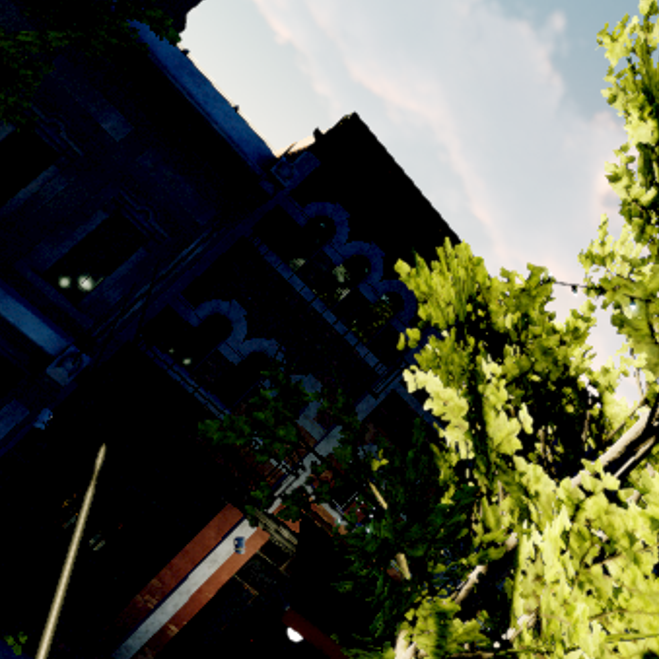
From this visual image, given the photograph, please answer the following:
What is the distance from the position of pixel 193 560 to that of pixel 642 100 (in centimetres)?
1059

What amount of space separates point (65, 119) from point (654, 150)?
805 centimetres

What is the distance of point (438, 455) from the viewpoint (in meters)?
7.41

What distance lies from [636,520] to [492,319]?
3271 mm

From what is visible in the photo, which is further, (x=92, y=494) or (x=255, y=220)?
(x=255, y=220)

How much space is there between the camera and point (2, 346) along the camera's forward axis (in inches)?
369

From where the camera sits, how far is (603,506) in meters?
5.37

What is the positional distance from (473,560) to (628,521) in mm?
1472

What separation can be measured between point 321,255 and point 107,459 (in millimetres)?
5019

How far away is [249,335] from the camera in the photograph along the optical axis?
11301mm

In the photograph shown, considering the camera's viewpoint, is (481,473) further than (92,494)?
Yes

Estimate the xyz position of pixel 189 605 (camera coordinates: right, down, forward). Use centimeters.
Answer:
(-241, 489, 1211)

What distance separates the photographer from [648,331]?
6.30 metres

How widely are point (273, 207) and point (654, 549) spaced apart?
7.87 metres

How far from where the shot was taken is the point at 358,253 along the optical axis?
1139 centimetres

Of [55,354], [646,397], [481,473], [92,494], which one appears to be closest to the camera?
[92,494]

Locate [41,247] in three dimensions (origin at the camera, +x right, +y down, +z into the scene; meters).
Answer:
(-4.00, -1.21, 9.42)

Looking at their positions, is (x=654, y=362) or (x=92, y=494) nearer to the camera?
(x=92, y=494)

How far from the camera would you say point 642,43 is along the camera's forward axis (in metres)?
7.99

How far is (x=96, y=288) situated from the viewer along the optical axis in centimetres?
966

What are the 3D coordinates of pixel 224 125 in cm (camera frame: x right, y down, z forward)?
(-146, -296, 899)

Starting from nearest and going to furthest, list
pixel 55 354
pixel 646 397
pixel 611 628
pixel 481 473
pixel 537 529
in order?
pixel 611 628
pixel 537 529
pixel 481 473
pixel 646 397
pixel 55 354

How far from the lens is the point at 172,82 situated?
856 cm
